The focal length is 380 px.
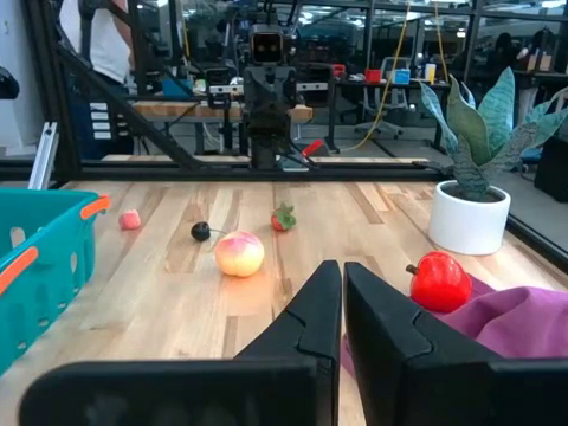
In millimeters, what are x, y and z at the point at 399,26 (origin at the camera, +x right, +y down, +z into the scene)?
(1312, -2116, 4252)

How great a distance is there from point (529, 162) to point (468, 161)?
3.599 meters

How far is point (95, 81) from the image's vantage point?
2.218 feet

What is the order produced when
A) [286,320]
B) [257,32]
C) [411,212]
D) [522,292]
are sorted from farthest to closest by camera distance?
[411,212], [257,32], [522,292], [286,320]

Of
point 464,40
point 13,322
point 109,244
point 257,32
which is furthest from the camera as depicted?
point 464,40

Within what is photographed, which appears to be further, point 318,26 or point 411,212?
point 318,26

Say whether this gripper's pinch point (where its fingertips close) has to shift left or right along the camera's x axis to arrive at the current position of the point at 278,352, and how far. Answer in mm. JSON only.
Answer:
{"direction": "left", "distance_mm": 20}

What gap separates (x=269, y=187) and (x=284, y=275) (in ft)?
0.973

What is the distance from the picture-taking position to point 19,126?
354.5cm

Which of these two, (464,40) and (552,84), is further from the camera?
(464,40)

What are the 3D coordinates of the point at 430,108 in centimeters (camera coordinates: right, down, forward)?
(19.6, -14.0, 50.1)

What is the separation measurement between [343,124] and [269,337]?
15.213ft

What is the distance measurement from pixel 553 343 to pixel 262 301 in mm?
255

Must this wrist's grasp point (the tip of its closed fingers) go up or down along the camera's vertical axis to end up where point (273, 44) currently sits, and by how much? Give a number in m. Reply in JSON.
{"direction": "up", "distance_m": 0.265}

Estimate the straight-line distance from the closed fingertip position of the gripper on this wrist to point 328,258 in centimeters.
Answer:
37.4

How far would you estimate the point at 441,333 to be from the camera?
0.065 metres

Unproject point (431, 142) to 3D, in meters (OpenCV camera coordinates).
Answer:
(1.690, -0.807, 4.289)

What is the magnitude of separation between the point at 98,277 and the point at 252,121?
0.397m

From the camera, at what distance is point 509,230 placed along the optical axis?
54.5 centimetres

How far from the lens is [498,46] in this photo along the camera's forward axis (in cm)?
410.7

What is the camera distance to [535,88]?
134.18 inches

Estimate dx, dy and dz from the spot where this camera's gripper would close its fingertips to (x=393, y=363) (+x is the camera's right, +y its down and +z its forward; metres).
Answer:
(-0.001, 0.007, -0.046)

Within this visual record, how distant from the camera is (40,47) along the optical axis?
652mm

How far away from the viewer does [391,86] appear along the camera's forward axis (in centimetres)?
382.4

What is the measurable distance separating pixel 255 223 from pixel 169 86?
1646 mm

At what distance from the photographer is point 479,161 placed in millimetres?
463

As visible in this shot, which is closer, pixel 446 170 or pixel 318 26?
pixel 446 170
